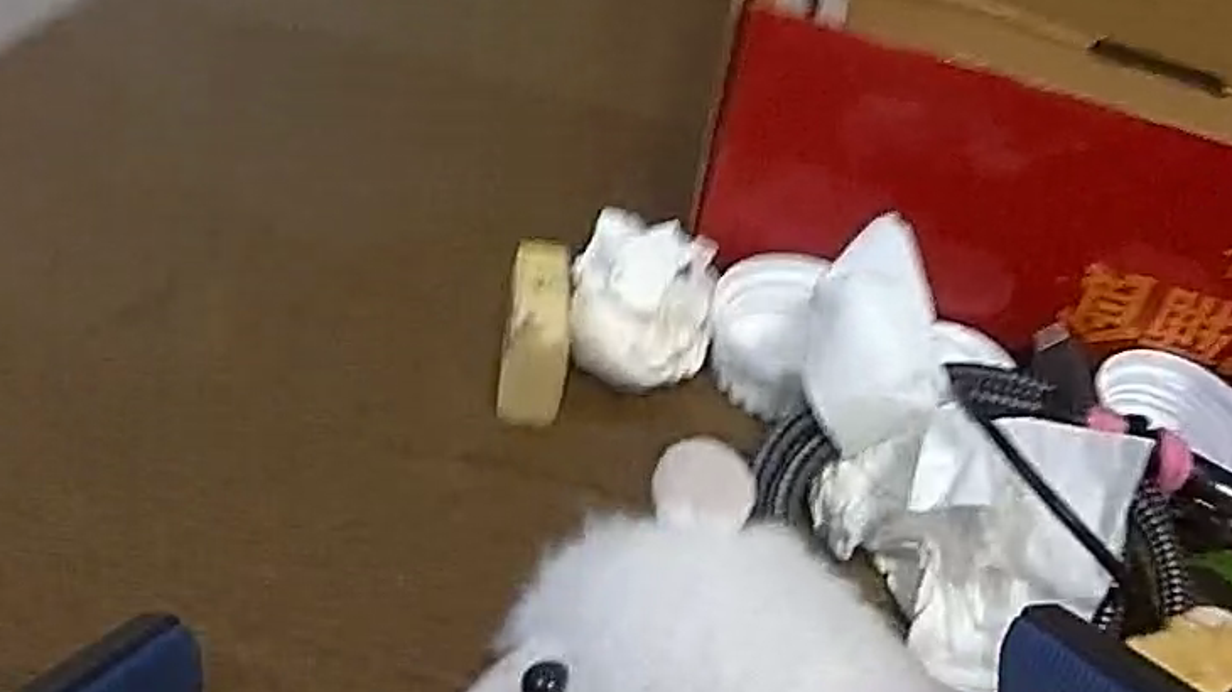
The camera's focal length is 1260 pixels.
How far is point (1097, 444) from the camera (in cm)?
22.3
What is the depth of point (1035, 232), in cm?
26.2
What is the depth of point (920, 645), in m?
0.19
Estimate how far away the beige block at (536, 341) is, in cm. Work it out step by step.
Actual size ≈ 3.7 cm
Edge pixels: (527, 426), (548, 241)
Apparent size = √((548 − 527)² + (426 − 241)²) = 186 px
Distance = focal length × actual size ÷ apparent size = 1260 × 3.7 ÷ 186 = 25.1 cm
